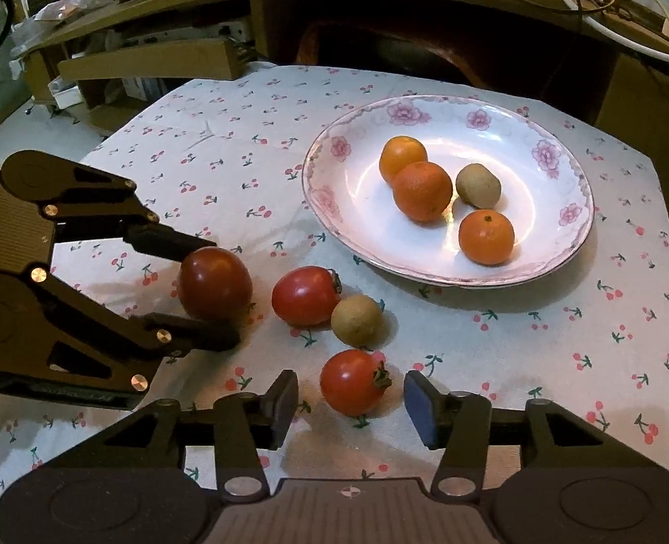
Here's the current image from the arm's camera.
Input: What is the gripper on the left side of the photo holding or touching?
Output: It has a dark red tomato between its jaws.
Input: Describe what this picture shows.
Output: Two dark grippers reach over a table with a cherry-patterned cloth, where small tomatoes and a greenish-brown round fruit lie near a floral plate of small orange fruits and another greenish-brown one.
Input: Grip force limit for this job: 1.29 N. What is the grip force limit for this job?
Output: The grip force limit is 1.29 N.
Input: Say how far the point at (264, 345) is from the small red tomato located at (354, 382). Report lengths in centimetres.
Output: About 6.8 cm.
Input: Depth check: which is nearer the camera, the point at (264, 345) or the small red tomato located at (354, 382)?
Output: The small red tomato located at (354, 382).
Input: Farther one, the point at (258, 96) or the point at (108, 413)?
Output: The point at (258, 96).
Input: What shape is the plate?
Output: Round, with a slightly wavy rim
